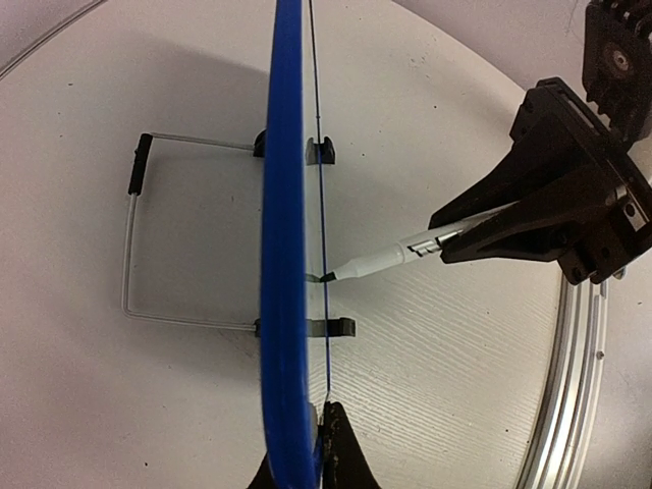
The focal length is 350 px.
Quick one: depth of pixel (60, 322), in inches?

8.1

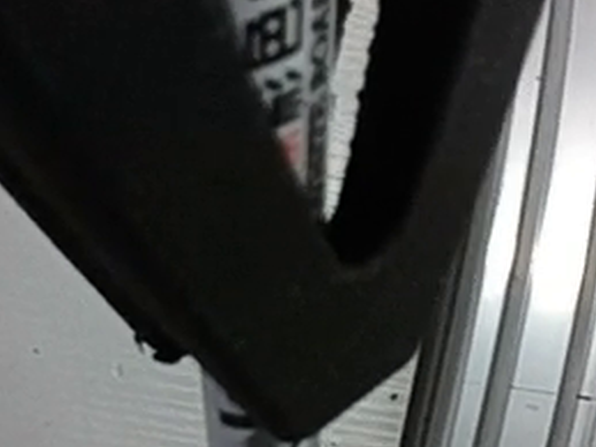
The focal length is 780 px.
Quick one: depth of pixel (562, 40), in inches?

9.9

